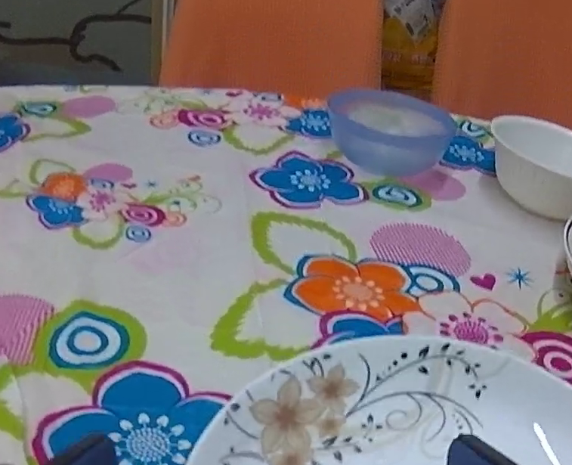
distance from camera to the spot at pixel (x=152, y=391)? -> 22.8 centimetres
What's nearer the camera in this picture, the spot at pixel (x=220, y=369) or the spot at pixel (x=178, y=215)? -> the spot at pixel (x=220, y=369)
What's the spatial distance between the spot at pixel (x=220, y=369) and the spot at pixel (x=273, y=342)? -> 3.1 centimetres
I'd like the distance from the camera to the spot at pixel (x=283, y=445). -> 19.0 centimetres
